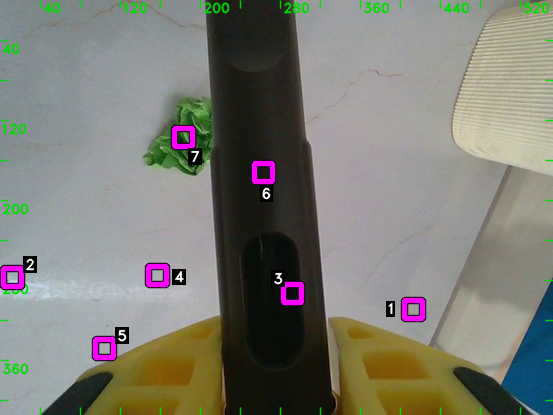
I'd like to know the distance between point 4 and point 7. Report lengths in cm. ~12.3 cm
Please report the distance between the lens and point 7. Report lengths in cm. ~25.4 cm
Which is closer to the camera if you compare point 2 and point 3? point 3
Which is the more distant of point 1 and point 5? point 1
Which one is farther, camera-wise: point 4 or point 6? point 4
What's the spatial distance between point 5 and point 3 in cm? ~28.0 cm
